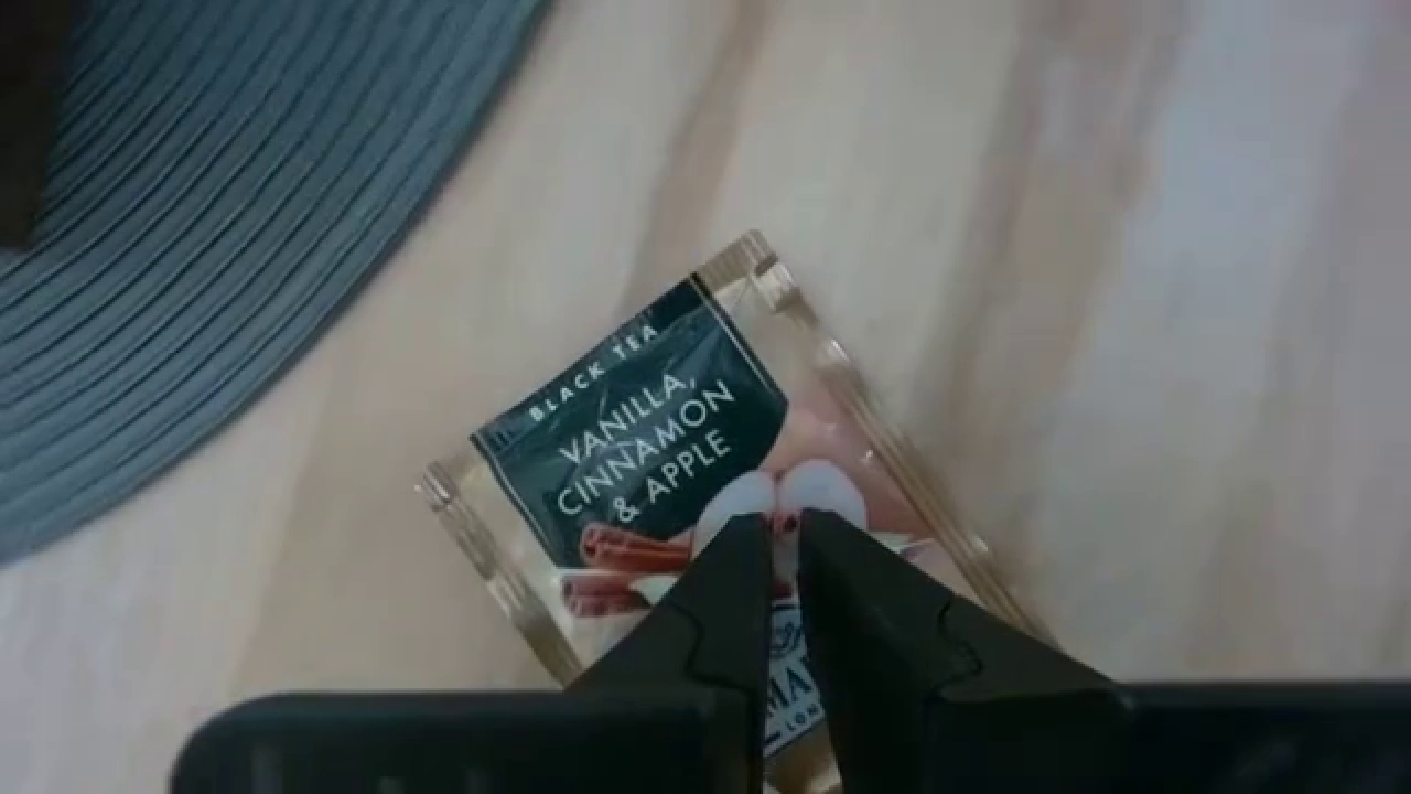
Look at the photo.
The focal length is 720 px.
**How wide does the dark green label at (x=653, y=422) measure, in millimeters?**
29mm.

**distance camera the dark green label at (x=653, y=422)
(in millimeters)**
106mm.

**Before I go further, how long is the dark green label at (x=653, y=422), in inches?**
1.6in.

